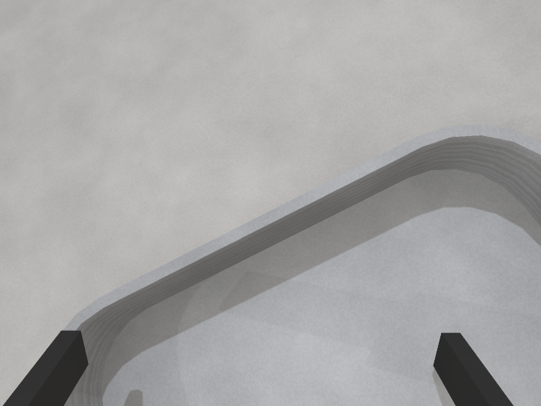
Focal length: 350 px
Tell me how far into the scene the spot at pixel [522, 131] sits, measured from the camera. 13.1 centimeters
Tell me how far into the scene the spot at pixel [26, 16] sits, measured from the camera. 21.4 centimeters
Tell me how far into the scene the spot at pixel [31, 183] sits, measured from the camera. 17.4 centimeters
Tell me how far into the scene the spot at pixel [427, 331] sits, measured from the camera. 11.5 centimeters
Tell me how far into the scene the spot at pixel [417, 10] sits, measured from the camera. 15.7 centimeters
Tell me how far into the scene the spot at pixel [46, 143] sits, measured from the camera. 17.9 centimeters
